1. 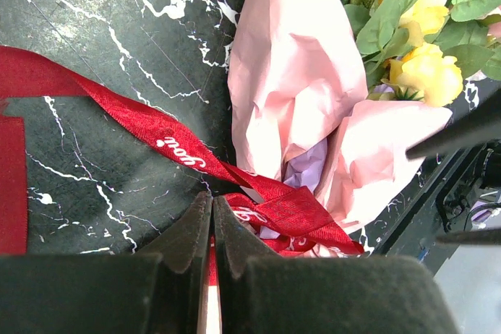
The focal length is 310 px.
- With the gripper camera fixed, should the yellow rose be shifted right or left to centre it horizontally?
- left
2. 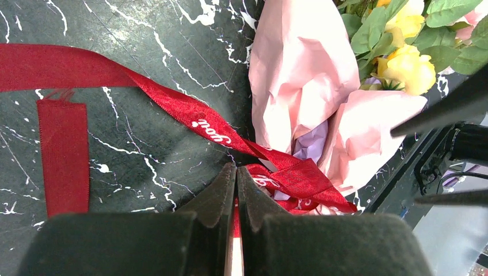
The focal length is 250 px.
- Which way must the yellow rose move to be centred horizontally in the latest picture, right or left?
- left
